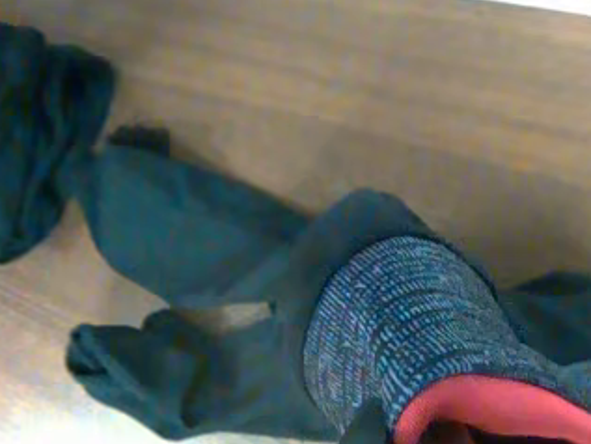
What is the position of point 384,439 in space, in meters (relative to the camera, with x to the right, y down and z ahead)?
(0.012, 0.028, 0.077)

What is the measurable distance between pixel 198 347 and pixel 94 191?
200mm

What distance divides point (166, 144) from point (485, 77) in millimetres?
318

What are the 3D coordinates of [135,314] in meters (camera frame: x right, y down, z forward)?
(-0.141, 0.083, 0.581)

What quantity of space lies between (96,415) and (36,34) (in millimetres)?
370

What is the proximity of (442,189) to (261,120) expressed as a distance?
0.195 meters

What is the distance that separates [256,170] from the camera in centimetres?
56.8

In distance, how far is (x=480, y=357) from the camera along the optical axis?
0.089 metres

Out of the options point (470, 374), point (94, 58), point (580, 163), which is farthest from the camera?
point (94, 58)

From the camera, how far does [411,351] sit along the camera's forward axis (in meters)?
0.093

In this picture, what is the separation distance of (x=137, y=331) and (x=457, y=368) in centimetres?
46.0

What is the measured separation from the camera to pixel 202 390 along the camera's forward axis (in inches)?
19.41

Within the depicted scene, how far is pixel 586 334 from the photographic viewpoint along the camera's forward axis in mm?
369

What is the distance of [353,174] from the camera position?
51.9cm

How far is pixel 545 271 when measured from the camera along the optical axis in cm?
42.2

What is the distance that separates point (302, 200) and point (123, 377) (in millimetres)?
197

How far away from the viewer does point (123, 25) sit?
2.335 ft

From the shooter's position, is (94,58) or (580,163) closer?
(580,163)

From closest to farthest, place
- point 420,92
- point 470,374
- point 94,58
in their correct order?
point 470,374 → point 420,92 → point 94,58

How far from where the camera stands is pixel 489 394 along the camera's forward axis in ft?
0.280

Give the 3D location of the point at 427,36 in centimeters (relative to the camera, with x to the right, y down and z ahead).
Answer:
(11.9, -16.6, 52.7)

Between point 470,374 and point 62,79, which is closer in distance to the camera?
point 470,374
